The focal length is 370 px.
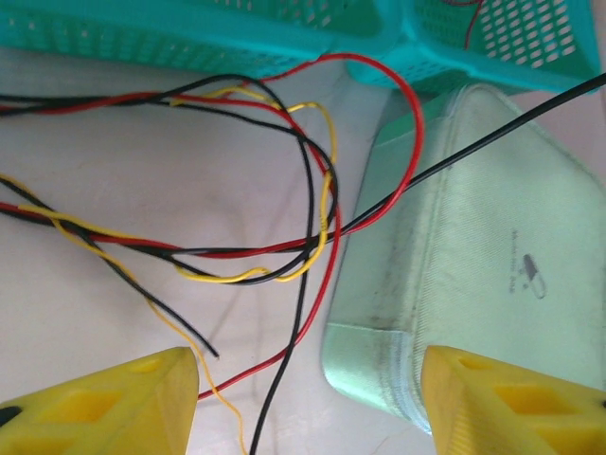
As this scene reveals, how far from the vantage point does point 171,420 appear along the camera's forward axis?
7.9 cm

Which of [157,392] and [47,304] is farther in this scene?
[47,304]

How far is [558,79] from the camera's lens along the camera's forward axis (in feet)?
1.02

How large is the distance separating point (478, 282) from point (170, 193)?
0.21 m

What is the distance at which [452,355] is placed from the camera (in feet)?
0.27

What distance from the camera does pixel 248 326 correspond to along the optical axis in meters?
0.26

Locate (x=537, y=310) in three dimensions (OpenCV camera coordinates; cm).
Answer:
(18.0, 6.4, 28.4)

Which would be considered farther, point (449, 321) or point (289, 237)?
point (289, 237)

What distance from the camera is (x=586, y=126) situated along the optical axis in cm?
55.0

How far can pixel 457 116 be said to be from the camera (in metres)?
0.27

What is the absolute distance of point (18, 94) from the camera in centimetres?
21.3

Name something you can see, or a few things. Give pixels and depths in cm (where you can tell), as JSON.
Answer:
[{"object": "pale green zip pouch", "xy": [473, 256], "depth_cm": 25.2}, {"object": "teal baskets", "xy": [189, 43]}, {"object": "white table", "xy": [142, 171], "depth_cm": 24.1}]

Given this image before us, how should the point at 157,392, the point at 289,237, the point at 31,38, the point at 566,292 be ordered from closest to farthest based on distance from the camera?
1. the point at 157,392
2. the point at 31,38
3. the point at 289,237
4. the point at 566,292

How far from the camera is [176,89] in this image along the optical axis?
250 millimetres

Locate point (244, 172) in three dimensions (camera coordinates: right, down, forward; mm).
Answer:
(-43, -40, 275)

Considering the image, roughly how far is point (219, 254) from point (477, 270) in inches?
6.77

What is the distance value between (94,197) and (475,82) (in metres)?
0.28

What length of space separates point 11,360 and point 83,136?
131 millimetres
